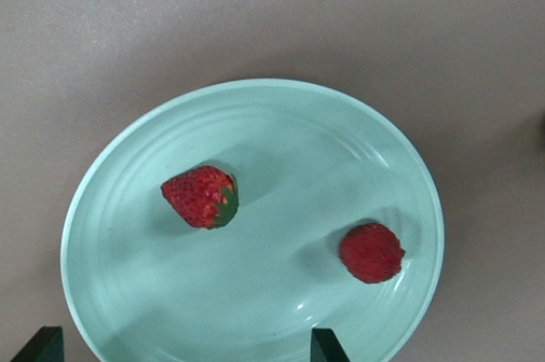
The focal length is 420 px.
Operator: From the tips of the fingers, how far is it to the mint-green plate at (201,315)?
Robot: 82 mm from the fingertips.
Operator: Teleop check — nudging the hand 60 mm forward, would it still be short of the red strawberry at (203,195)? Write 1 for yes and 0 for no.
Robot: 0
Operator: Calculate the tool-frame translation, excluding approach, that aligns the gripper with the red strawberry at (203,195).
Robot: The alignment correction needed for the red strawberry at (203,195) in the tool frame is 5 mm right and 52 mm up.
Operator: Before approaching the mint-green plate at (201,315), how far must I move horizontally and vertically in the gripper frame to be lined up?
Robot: The gripper should go 2 mm right and 25 mm down.
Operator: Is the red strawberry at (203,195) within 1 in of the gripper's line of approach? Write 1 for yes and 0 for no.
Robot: 0
